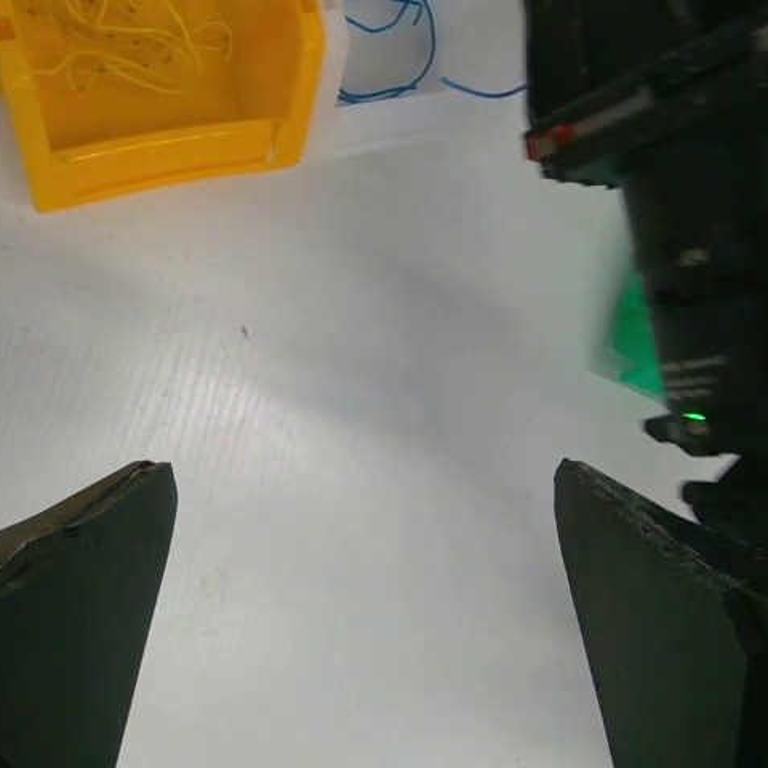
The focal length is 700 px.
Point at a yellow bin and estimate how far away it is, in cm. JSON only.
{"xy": [162, 152], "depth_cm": 28.7}
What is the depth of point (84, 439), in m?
0.33
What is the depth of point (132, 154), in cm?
28.0
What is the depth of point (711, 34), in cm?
21.2
